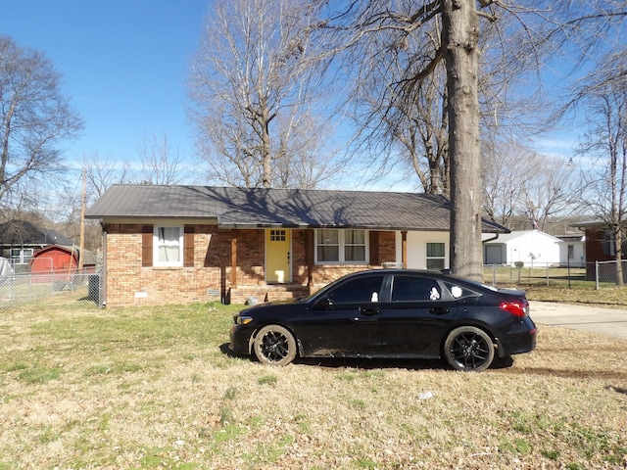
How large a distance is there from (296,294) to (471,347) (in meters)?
8.16

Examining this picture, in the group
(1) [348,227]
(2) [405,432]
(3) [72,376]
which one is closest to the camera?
(2) [405,432]

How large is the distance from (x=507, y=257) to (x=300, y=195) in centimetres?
3571

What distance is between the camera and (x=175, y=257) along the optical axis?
14.0m

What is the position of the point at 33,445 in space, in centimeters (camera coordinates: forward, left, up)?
(386, 241, -181)

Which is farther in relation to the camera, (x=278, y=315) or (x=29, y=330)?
(x=29, y=330)

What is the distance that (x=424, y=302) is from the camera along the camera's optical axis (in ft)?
20.0

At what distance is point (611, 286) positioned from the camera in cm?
1902

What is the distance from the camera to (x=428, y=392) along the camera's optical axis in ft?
16.2

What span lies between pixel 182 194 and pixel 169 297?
408 centimetres

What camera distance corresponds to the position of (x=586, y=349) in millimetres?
7070

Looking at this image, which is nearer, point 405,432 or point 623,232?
point 405,432

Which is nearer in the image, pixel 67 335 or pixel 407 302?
pixel 407 302

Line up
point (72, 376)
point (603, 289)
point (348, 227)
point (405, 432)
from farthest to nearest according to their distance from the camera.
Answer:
point (603, 289) → point (348, 227) → point (72, 376) → point (405, 432)

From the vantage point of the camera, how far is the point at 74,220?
169 ft

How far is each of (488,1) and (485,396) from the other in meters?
7.58

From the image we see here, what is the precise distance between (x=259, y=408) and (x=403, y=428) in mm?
1469

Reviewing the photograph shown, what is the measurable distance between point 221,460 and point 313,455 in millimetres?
724

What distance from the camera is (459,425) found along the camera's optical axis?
4027 millimetres

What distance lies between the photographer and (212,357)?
6.80m

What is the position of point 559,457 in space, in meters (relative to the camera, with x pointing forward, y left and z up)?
(3.41, -1.87, -1.70)

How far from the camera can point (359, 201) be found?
16.9 meters

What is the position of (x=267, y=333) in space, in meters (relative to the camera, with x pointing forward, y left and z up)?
(6.39, 0.65, -1.40)
